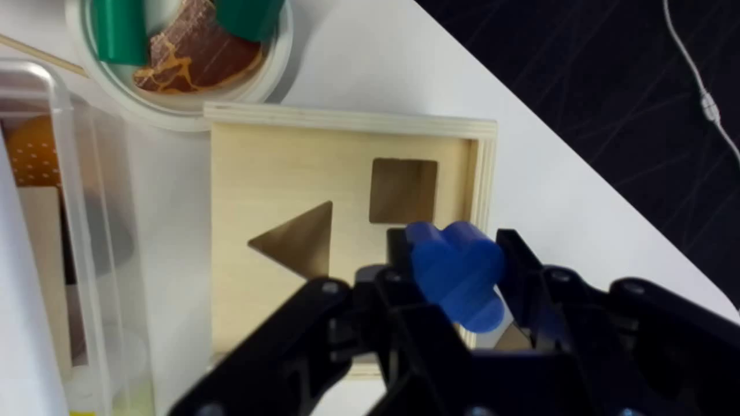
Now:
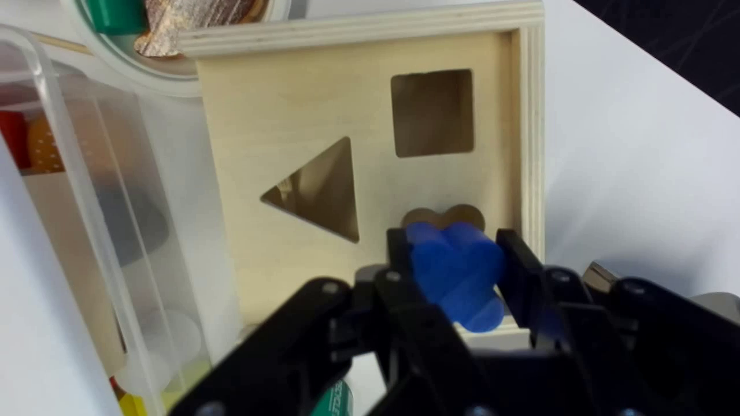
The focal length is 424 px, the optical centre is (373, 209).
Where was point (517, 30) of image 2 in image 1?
[476, 140]
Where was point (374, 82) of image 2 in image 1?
[359, 161]
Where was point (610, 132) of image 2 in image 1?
[540, 211]
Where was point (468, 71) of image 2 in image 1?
[435, 163]
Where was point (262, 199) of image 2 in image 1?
[249, 244]
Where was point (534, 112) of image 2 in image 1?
[481, 203]
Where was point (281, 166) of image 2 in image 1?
[270, 218]
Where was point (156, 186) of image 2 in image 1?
[128, 207]
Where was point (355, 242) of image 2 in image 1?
hidden
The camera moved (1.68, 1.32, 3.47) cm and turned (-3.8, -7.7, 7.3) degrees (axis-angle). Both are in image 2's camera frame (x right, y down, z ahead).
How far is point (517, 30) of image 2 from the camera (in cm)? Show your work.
Same point in image 1: (476, 140)
Lens distortion: small
With the camera's turn undone = (476, 140) rotated by (3.8, 7.7, -7.3) degrees = (528, 90)
Disparity in y = 90 − 30 = 60 px
Pixels from centre = 90 − 209 = -119 px
Depth = (focal length × move down − pixels from centre × move ahead) ÷ disparity = (424 × 1.32 − (-119) × 3.47) ÷ 60 = (559.68 − (-412.93)) ÷ 60 = 972.61 ÷ 60 = 16.2 cm
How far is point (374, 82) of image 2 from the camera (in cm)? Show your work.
Same point in image 1: (359, 161)
Lens distortion: small
With the camera's turn undone = (359, 161) rotated by (3.8, 7.7, -7.3) degrees = (408, 131)
Disparity in y = 131 − 82 = 49 px
Pixels from centre = 131 − 209 = -78 px
Depth = (focal length × move down − pixels from centre × move ahead) ÷ disparity = (424 × 1.32 − (-78) × 3.47) ÷ 49 = (559.68 − (-270.66)) ÷ 49 = 830.34 ÷ 49 = 16.9 cm
